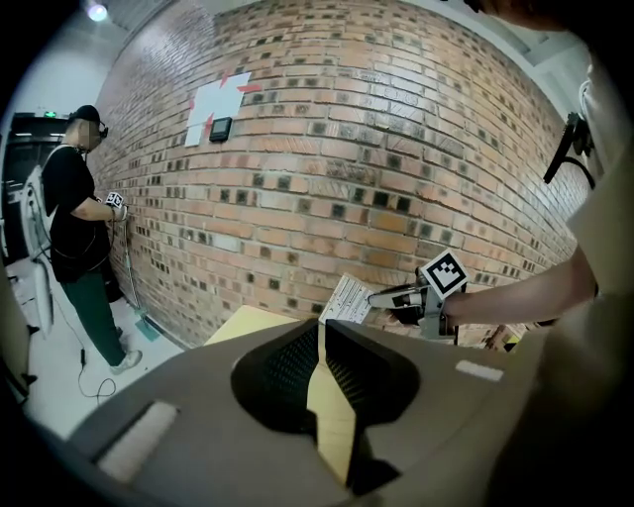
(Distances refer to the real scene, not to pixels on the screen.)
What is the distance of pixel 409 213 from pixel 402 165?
148 mm

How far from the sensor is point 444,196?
1.262 ft

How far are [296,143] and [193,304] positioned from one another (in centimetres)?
91.0

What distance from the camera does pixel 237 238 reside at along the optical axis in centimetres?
50.9

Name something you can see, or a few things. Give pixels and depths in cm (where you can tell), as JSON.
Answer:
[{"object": "person", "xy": [74, 218]}, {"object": "card", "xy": [347, 298], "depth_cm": 32.8}]

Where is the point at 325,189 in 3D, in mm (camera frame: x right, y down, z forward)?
(21, -182, 431)

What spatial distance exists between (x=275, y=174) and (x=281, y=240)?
0.214 metres

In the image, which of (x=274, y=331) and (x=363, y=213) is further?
(x=363, y=213)

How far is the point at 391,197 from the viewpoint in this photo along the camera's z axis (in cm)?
41.2

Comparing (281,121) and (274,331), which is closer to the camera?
(274,331)

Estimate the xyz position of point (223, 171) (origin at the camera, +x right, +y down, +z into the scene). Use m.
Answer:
(-0.343, -0.282, 0.449)

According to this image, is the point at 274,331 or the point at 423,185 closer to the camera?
the point at 274,331

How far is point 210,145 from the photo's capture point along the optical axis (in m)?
0.424

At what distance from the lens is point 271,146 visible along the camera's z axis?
41.0 centimetres

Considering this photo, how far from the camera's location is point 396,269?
0.469 metres

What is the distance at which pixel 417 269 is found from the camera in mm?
278

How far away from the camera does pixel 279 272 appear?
0.523 meters

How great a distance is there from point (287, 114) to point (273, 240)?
0.423 metres
